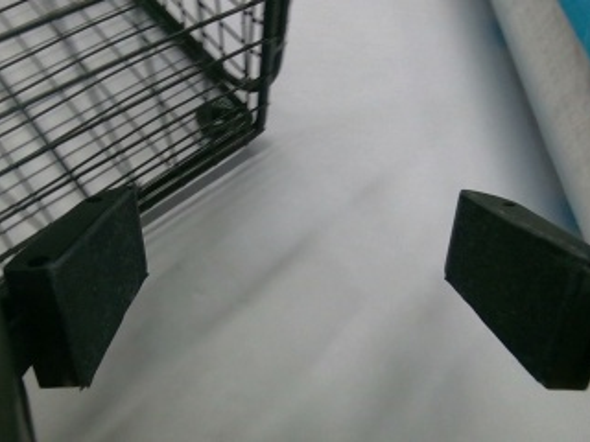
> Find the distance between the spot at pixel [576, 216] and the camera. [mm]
Around 133 millimeters
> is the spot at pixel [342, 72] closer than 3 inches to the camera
No
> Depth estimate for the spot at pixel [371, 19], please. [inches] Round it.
Around 7 inches
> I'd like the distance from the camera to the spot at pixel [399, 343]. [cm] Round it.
Around 12 centimeters
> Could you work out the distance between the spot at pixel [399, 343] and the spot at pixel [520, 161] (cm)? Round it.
Around 9 centimeters
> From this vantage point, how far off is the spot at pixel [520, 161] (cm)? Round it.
Around 16 centimeters
